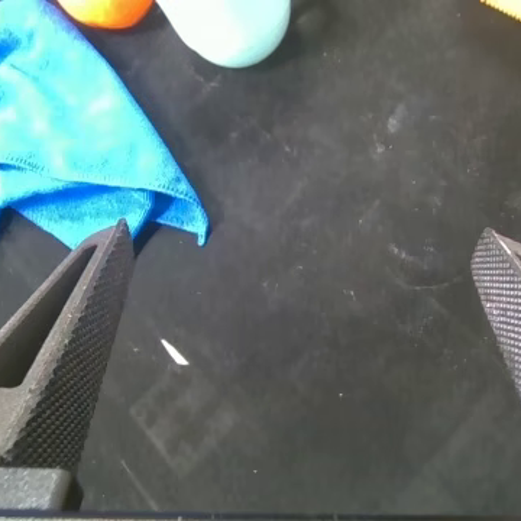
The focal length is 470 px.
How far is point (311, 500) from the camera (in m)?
0.233
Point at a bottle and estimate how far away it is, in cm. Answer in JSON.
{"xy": [233, 29], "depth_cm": 26.0}
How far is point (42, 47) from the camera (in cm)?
31.0
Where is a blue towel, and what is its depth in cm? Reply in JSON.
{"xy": [41, 142], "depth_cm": 28.5}
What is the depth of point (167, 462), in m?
0.257
